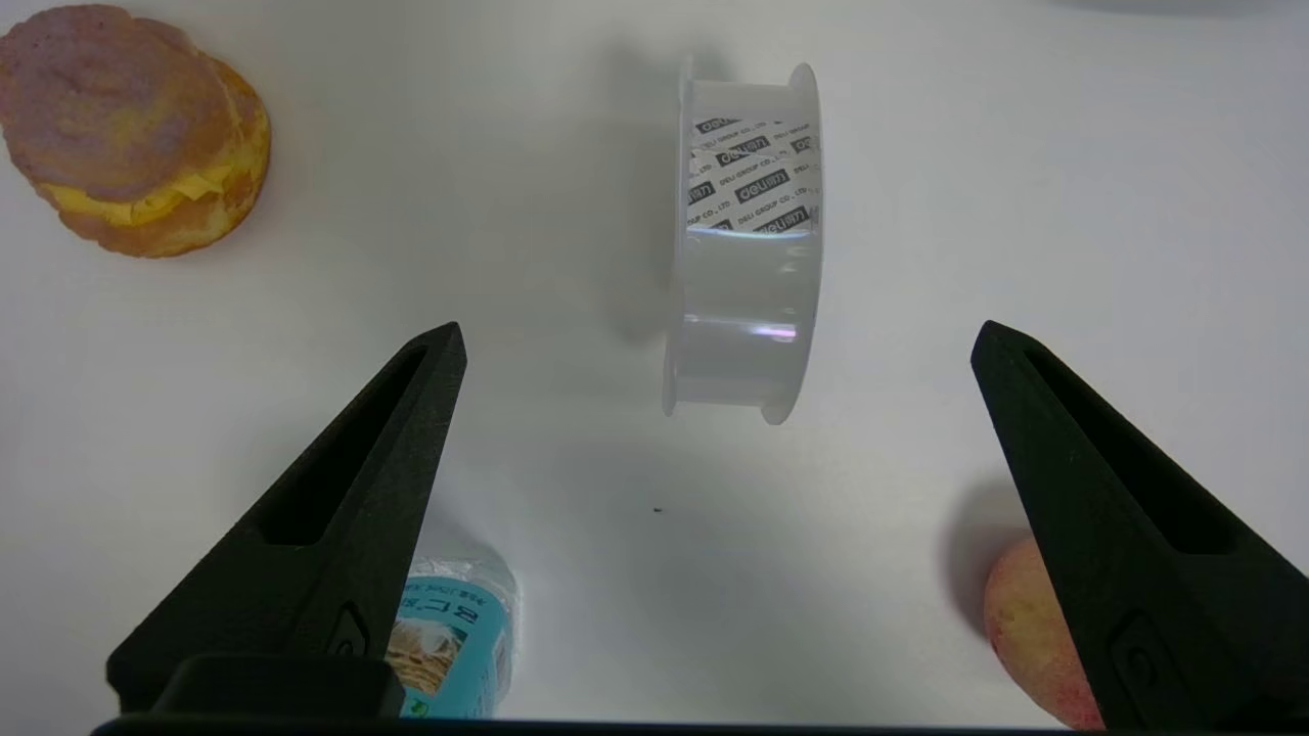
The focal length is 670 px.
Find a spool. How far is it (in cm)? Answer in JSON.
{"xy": [747, 245], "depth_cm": 15.6}
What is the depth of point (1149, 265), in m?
0.260
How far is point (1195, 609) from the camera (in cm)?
6.5
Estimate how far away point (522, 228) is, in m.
0.257
